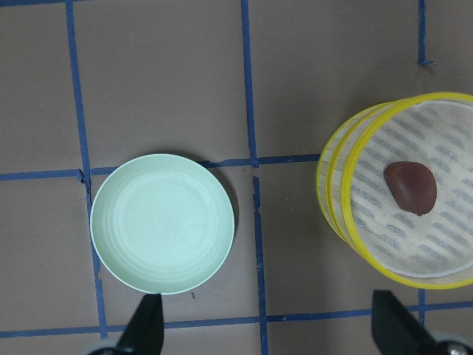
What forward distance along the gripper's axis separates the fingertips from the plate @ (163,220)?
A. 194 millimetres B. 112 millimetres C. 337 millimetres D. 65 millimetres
C
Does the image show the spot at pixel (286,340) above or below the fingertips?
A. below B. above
A
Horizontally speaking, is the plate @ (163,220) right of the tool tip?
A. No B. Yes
A
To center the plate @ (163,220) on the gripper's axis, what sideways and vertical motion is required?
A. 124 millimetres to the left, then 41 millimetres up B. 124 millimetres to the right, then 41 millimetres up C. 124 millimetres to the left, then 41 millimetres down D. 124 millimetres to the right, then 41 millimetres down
C
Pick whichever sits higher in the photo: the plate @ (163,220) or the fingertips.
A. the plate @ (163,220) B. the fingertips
A
